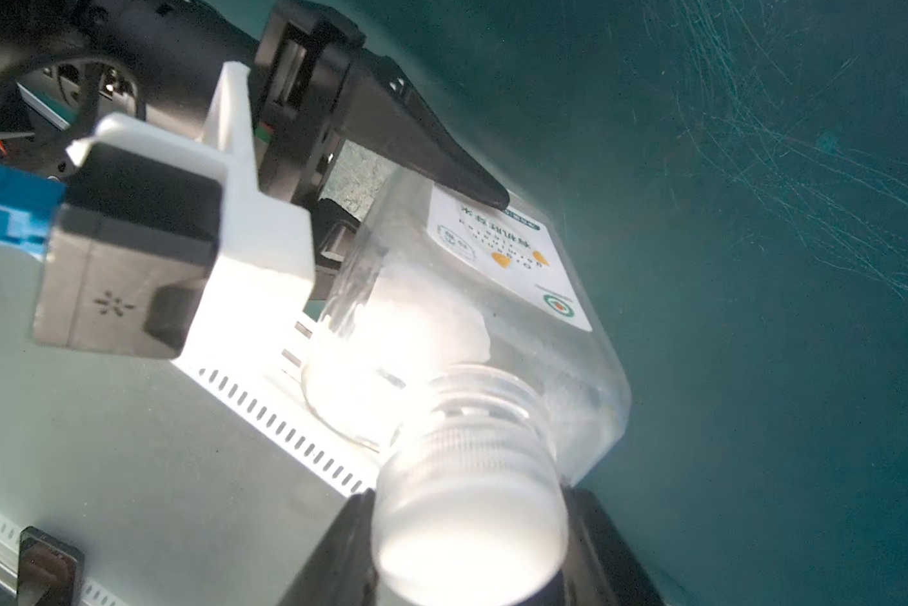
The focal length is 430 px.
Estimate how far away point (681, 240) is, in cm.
30.6
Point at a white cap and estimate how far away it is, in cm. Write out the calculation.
Pixel: (468, 515)
Edge pixels: (372, 537), (560, 493)
Size in pixels = √((560 - 372)² + (537 - 493)²) = 193 px
True size ≈ 3.6 cm
Distance from the camera = focal length × true size / size in pixels = 430 × 3.6 / 193 = 8.0 cm
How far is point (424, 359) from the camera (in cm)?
10.6
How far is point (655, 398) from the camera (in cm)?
34.3
